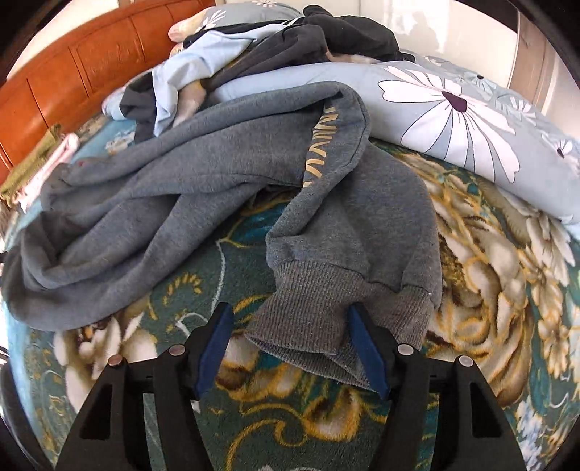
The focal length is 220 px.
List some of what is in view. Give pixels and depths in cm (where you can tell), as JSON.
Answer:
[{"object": "ribbed leg cuff", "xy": [326, 311], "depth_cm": 10.7}, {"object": "light blue flowered duvet", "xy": [464, 116]}]

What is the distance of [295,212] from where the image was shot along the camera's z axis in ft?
0.423

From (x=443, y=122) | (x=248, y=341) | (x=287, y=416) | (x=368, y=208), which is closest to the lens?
(x=287, y=416)

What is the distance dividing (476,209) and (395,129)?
0.383 feet

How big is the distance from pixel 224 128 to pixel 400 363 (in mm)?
198

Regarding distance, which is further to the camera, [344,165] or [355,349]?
[344,165]

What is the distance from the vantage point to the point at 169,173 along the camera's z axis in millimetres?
147

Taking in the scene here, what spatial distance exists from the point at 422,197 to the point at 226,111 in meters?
0.169

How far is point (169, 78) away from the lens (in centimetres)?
19.3

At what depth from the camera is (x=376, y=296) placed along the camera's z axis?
0.113 meters

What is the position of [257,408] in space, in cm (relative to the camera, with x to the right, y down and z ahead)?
(-1.7, 8.5, 9.5)

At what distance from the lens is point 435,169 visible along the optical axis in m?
0.186

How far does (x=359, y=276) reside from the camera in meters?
0.117

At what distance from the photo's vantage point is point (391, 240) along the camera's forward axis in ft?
0.415

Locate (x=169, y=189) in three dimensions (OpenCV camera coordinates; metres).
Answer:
(-0.087, -0.044, 0.141)

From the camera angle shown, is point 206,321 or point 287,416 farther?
point 206,321

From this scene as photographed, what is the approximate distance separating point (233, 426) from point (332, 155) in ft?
0.594

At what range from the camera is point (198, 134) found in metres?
0.168
